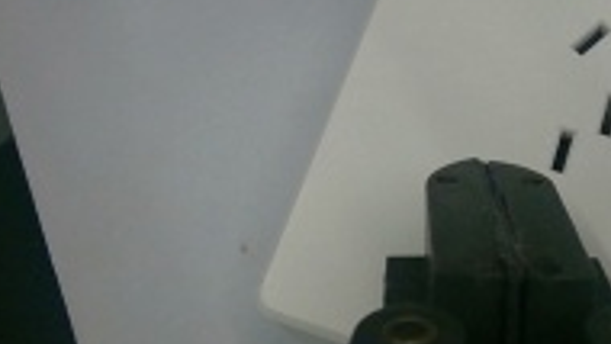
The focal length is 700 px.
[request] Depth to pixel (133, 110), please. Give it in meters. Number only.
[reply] 0.169
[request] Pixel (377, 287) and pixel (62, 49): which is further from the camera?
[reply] pixel (62, 49)
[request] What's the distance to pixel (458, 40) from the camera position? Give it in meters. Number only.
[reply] 0.128
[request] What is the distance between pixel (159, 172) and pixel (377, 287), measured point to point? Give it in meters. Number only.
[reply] 0.067
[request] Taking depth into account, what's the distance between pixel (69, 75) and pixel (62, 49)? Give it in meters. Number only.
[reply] 0.008
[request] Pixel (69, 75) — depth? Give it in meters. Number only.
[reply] 0.177
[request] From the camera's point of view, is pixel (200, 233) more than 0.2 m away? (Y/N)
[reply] N
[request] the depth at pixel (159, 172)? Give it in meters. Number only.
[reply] 0.162
